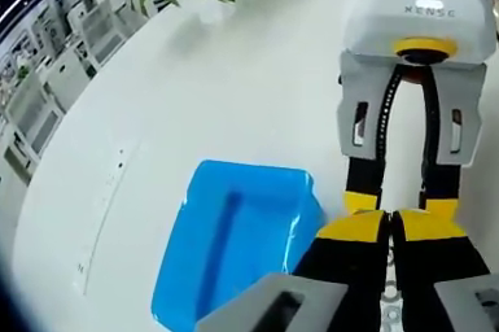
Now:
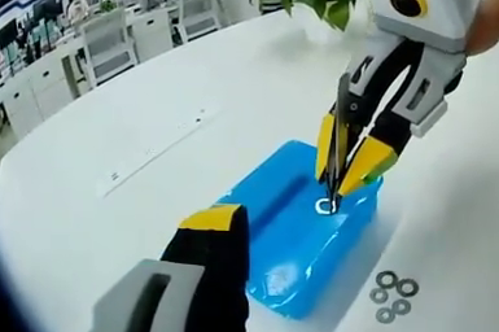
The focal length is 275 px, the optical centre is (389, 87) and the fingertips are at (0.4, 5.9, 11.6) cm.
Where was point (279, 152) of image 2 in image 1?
[194, 181]
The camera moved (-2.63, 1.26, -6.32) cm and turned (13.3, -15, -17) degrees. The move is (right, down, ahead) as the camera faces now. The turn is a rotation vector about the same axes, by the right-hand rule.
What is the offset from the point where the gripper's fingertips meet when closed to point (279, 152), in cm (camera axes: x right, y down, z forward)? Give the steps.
Same point in image 1: (194, 181)
Lens distortion: large, but it has little effect on this depth
Corrected for the turn = (194, 181) rotated by (-13.3, 15, 17) degrees = (250, 188)
Disparity in y = 188 - 152 = 36 px
Pixels from centre = 188 - 87 = 101 px
Depth = (focal length · move down - pixels from centre · move ahead) / disparity = (275 · 1.26 - 101 · (-6.32)) / 36 = (346.5 - (-638.32)) / 36 = 984.82 / 36 = 27.4 cm
Right of the camera ≈ -11.9 cm
Down from the camera ≈ 7.0 cm
From the fingertips = (right, down, depth) - fingertips = (-11.9, 7.0, 27.4) - (0.4, 5.9, 11.6) = (-12.3, 1.1, 15.8) cm
If I closed now, would that point be between the fingertips? no
